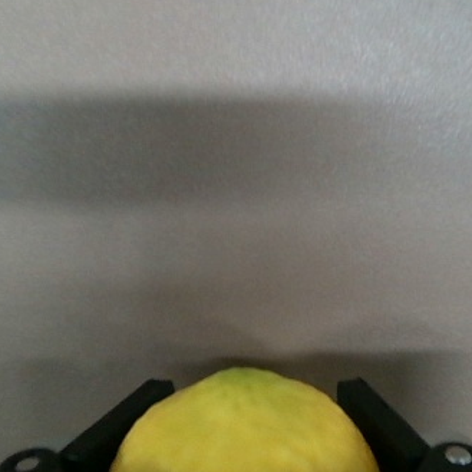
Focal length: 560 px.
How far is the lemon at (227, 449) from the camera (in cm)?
11.4
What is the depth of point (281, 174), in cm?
14.5
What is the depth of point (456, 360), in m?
0.15
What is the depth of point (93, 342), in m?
0.15
